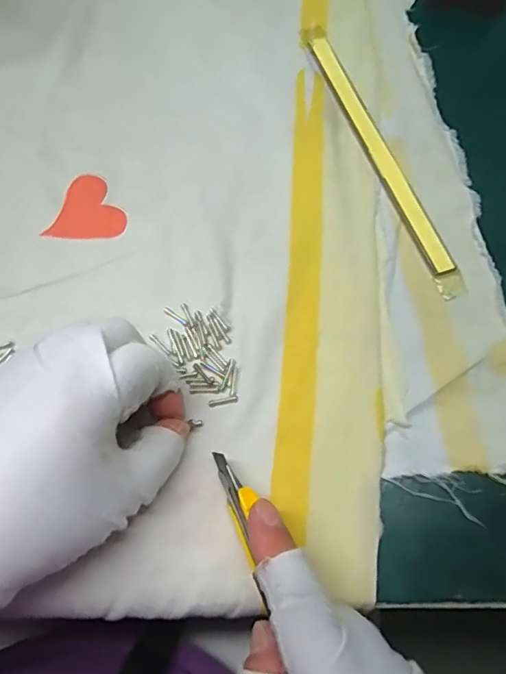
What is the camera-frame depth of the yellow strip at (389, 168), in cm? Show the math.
Opposite edges: (311, 30), (447, 274)
Real span parallel to the image plane ≈ 16.6 cm
Apparent span = √((447 − 311)² + (274 − 30)²) = 279 px
Focal length ≈ 520 px
Depth = focal length × real span ÷ apparent span = 520 × 16.6 ÷ 279 = 30.9 cm
